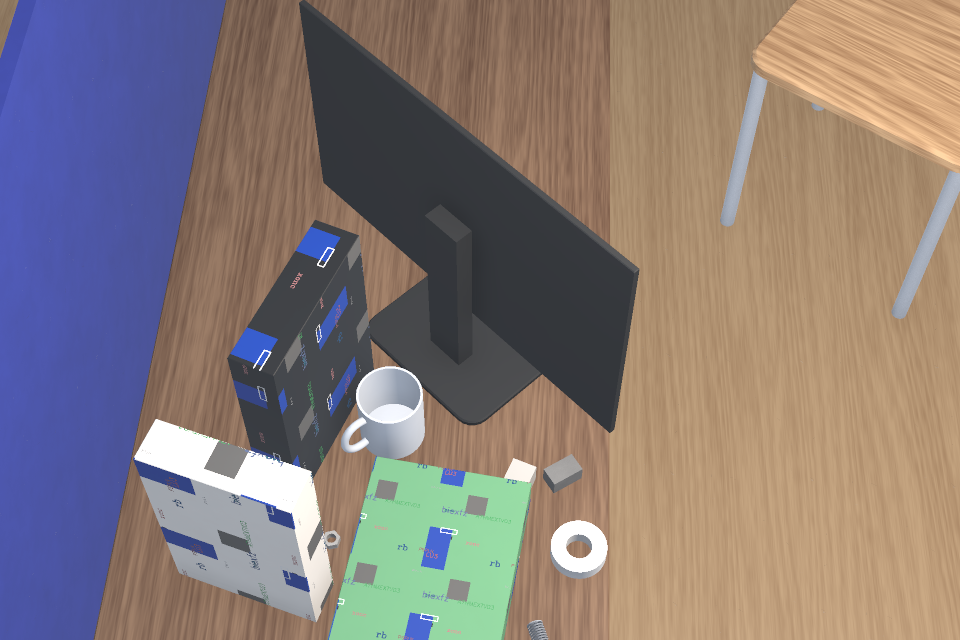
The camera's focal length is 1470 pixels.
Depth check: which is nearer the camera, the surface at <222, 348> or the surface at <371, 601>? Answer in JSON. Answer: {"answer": "surface at <371, 601>"}
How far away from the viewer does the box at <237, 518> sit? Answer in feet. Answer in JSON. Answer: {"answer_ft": 5.2}
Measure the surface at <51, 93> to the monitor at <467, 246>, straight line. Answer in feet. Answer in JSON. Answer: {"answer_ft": 1.7}
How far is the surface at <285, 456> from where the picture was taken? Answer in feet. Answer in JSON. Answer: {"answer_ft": 5.7}
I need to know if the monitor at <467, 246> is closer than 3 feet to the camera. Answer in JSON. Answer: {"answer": false}
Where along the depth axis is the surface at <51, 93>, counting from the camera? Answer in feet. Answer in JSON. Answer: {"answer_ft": 5.6}
